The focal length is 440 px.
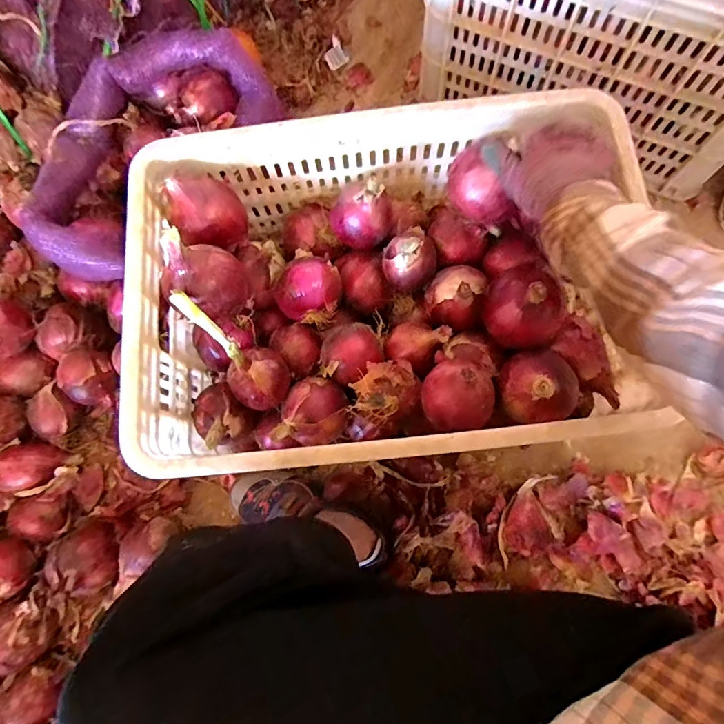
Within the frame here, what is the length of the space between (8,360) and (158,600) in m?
0.576

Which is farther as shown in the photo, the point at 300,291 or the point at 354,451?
the point at 300,291

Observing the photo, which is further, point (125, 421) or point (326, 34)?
point (326, 34)

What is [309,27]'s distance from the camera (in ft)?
2.801

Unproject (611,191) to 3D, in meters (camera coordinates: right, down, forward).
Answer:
(0.216, -0.147, 0.383)

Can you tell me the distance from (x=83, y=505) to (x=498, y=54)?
918mm

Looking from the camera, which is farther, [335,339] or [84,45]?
[84,45]

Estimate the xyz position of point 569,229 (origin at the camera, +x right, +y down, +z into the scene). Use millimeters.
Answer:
(171, -109, 365)

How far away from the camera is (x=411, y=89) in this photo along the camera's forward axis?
2.761 ft

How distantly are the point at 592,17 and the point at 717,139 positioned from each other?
0.826 feet

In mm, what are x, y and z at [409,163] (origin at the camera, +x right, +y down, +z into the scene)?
(58, -245, 547)

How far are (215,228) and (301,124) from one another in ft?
0.487

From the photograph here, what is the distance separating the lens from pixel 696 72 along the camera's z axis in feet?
1.865

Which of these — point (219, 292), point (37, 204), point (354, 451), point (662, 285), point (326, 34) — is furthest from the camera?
point (326, 34)

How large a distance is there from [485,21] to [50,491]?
0.905 m

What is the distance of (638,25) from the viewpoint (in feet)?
1.804

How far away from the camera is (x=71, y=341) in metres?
0.651

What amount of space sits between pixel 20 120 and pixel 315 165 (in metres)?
0.433

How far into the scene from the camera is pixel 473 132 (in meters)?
0.508

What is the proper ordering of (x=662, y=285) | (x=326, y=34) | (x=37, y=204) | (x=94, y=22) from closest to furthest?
1. (x=662, y=285)
2. (x=37, y=204)
3. (x=94, y=22)
4. (x=326, y=34)

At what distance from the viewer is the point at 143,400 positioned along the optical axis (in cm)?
43.0

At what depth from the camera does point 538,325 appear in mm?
453

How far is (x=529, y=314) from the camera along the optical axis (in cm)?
44.6
